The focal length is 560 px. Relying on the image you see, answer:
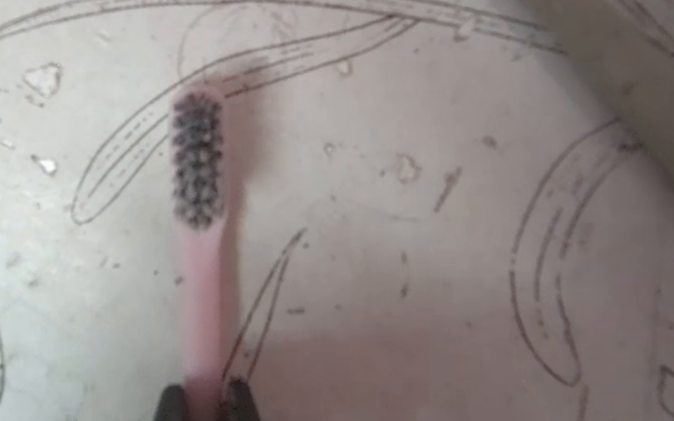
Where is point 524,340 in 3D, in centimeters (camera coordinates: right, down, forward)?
(3.0, 1.9, 11.0)

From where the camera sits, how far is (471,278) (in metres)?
0.107

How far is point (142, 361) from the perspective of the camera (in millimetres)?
101

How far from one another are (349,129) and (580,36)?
0.126 feet

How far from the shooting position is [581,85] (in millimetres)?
103

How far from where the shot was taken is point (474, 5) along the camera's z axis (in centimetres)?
9.7

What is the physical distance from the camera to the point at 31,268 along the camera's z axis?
0.094 m

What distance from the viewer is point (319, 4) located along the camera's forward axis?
0.093m

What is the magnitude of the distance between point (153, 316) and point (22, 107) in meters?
0.042

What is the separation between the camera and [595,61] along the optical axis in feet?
0.324

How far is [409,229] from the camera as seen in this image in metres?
0.103

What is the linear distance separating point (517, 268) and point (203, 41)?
0.210 ft

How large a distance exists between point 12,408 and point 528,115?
103mm

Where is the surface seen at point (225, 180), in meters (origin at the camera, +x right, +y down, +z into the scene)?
(-0.019, -0.005, 0.095)

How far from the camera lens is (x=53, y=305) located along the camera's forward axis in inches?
3.80

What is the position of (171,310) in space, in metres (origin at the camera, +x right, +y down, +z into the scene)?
(-0.030, 0.016, 0.100)

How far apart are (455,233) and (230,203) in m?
0.038
